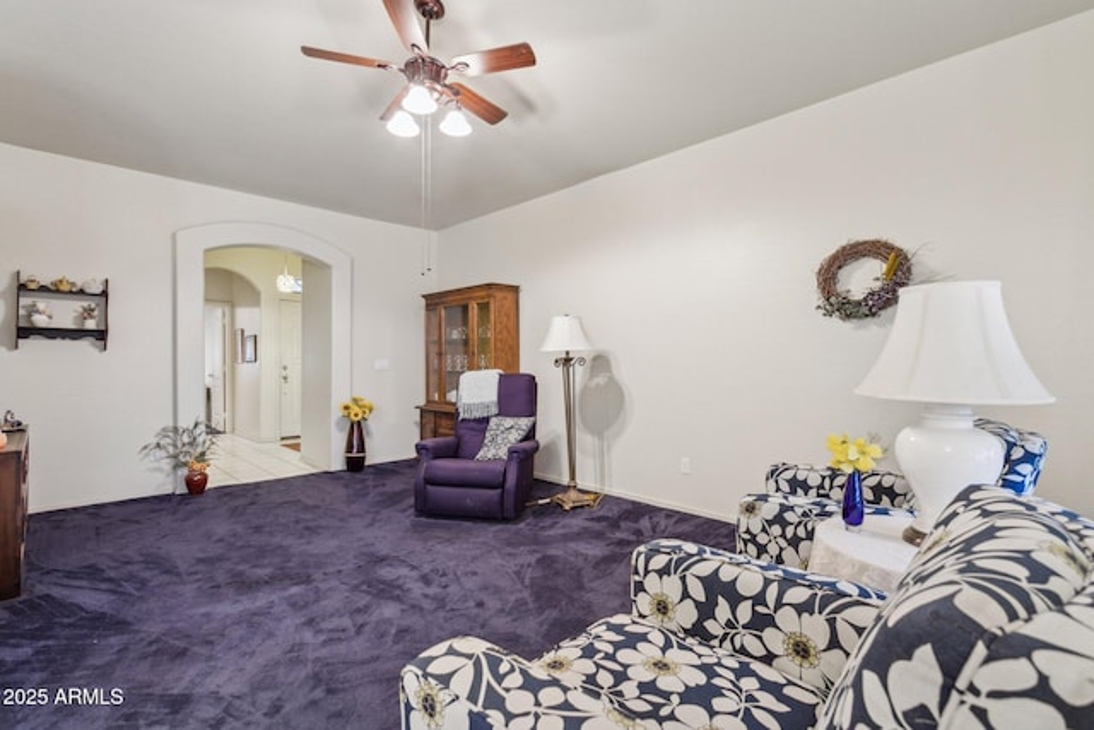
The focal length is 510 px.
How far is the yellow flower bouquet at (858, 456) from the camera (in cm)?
167.8
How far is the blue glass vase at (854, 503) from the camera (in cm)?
167.3
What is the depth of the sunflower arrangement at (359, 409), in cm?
516.4
